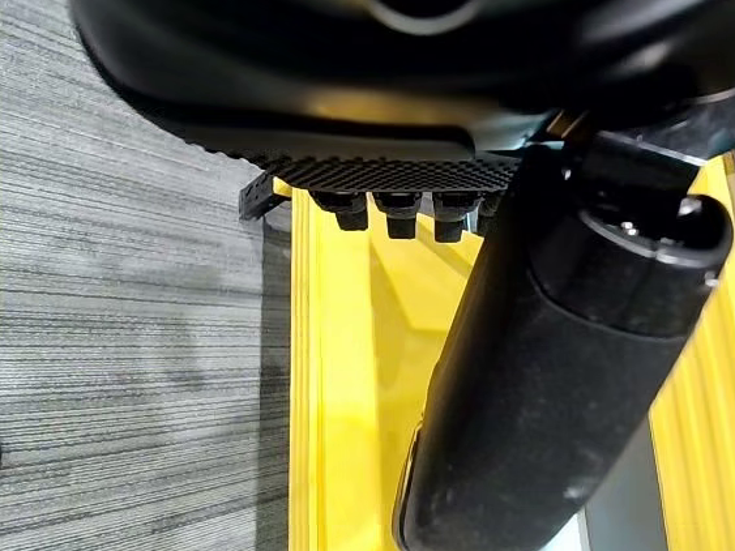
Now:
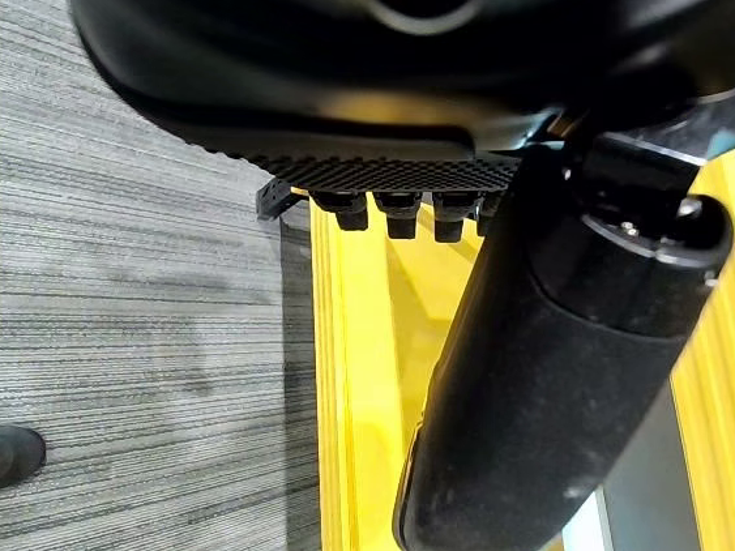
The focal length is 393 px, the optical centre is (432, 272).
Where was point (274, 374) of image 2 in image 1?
[250, 379]
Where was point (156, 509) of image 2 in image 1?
[117, 518]
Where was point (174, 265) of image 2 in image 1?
[147, 263]
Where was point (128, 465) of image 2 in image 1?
[89, 471]
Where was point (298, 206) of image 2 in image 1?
[282, 207]
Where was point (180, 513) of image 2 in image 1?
[144, 522]
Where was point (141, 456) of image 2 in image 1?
[103, 462]
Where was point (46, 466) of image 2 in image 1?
[1, 470]
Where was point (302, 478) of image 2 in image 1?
[274, 488]
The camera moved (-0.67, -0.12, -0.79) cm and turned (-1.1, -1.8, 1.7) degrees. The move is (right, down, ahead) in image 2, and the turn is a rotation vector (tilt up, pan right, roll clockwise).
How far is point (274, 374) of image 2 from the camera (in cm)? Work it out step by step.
Match in image 1: (250, 379)
Lens distortion: small
Corrected for the turn = (250, 379) rotated by (1.1, 1.8, -1.7) degrees = (269, 375)
Shift in x = 269 − 274 = -5 px, too small to triangulate
Estimated depth ≈ 61.0 cm
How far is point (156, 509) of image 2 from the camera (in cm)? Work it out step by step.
Match in image 1: (117, 518)
Lens distortion: small
Corrected for the turn = (117, 518) rotated by (1.1, 1.8, -1.7) degrees = (147, 511)
Shift in x = 147 − 156 = -9 px, too small to triangulate
Estimated depth ≈ 48.3 cm
